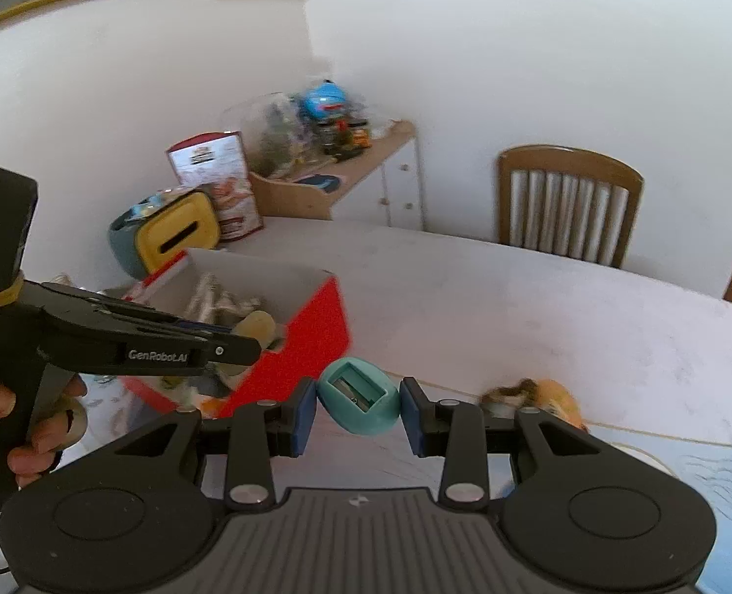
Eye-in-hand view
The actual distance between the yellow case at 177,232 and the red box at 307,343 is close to 40.4 centimeters.
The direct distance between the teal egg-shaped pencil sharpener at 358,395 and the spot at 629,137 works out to 118.2 centimeters.
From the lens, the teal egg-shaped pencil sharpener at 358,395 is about 13.6 centimeters away.
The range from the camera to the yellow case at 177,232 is 60.6 centimeters.
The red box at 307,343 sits 37.3 centimeters from the camera.
